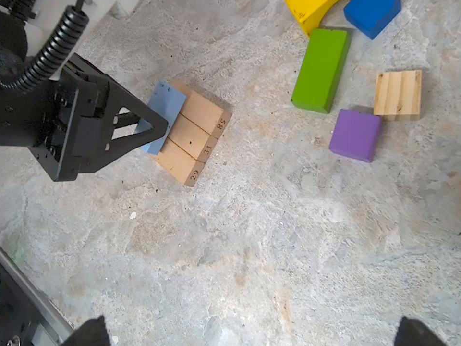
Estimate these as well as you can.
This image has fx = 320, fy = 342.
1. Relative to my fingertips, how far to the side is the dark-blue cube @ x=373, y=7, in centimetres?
9.7 centimetres to the right
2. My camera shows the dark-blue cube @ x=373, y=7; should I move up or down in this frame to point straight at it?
Up
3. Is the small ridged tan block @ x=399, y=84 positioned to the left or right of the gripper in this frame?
Right
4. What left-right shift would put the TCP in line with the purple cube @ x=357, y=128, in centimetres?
8.0 centimetres to the right
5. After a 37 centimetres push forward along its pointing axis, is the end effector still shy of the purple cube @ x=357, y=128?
No
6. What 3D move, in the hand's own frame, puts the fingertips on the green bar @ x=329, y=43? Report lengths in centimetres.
6.6 centimetres to the right, 4.6 centimetres up, 20.2 centimetres forward
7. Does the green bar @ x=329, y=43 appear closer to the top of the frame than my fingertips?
Yes
